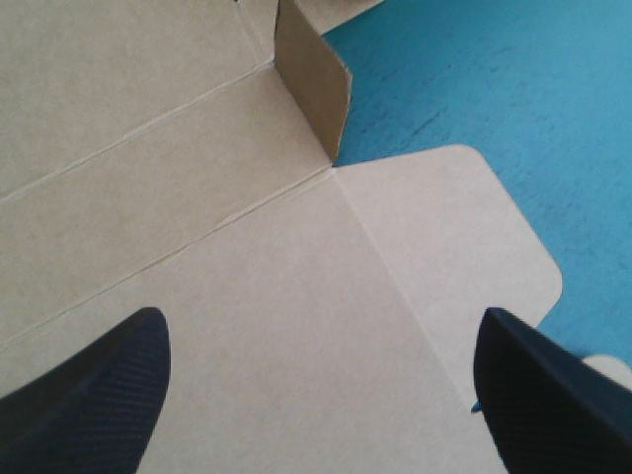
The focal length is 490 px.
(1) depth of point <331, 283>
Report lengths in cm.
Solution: ~33.4 centimeters
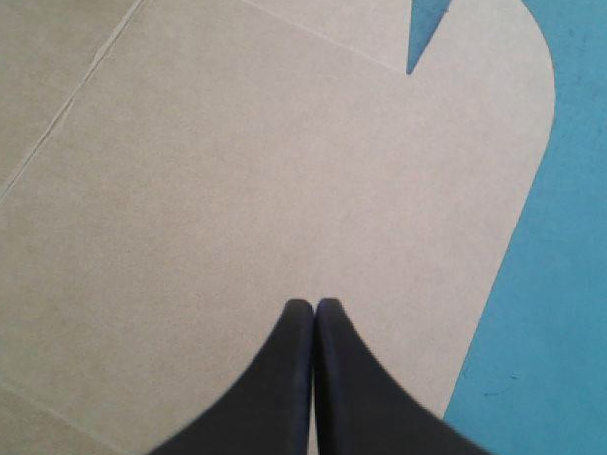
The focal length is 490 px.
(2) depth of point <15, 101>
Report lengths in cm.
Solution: ~30.0 centimeters
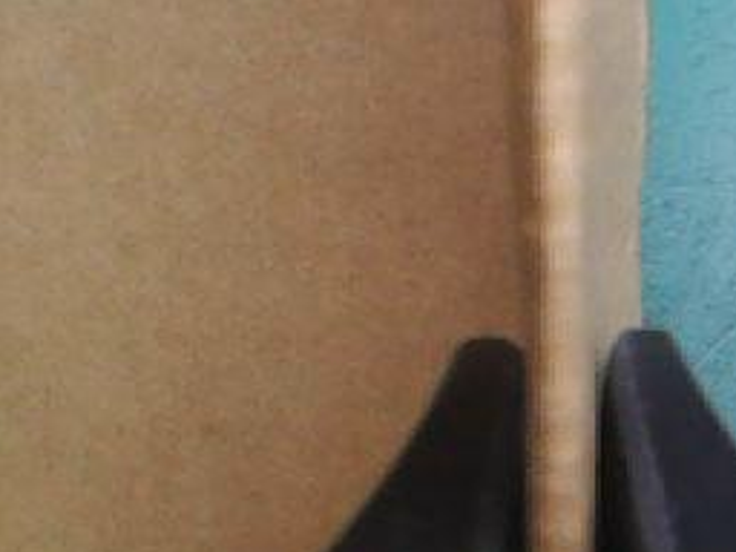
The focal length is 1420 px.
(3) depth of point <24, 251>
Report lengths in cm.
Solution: ~19.4 centimeters
